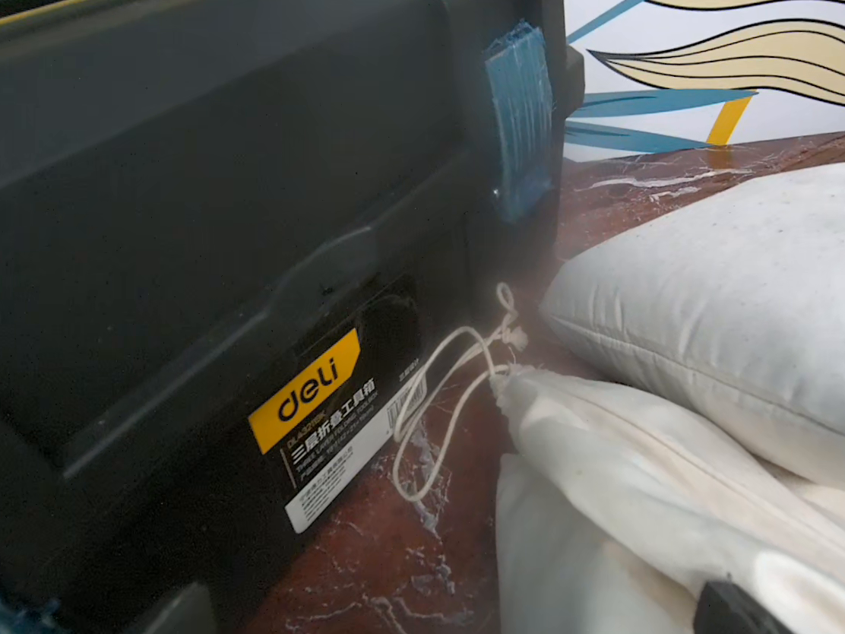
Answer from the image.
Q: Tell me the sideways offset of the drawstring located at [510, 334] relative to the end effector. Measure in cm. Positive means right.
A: 3.3
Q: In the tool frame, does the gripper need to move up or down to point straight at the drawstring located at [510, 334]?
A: down
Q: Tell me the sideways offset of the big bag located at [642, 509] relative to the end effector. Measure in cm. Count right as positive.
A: 4.4
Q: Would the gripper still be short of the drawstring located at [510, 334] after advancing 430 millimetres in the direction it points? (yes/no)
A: No.
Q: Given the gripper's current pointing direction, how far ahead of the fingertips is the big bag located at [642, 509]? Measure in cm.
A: 2.5
